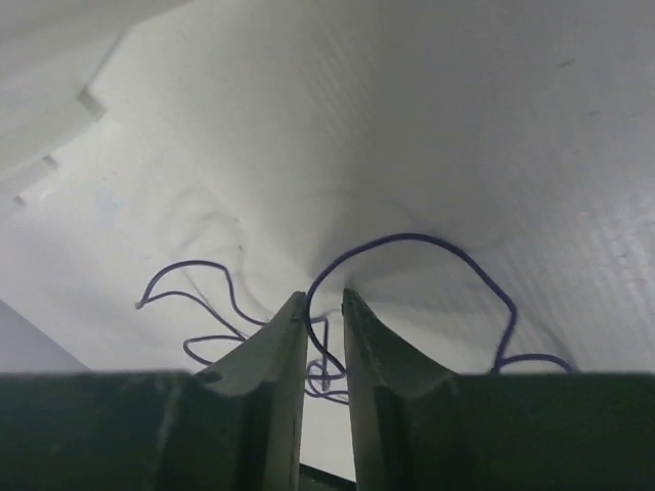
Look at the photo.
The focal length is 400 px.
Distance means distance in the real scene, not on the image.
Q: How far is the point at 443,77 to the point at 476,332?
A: Somewhere around 0.085 m.
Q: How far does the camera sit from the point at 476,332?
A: Roughly 0.134 m from the viewpoint.
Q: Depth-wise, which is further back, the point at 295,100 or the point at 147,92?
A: That's the point at 147,92.
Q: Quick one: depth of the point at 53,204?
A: Roughly 0.238 m from the viewpoint.
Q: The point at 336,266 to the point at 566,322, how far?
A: Just about 0.074 m.
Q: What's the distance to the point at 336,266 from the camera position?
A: Depth: 0.145 m.
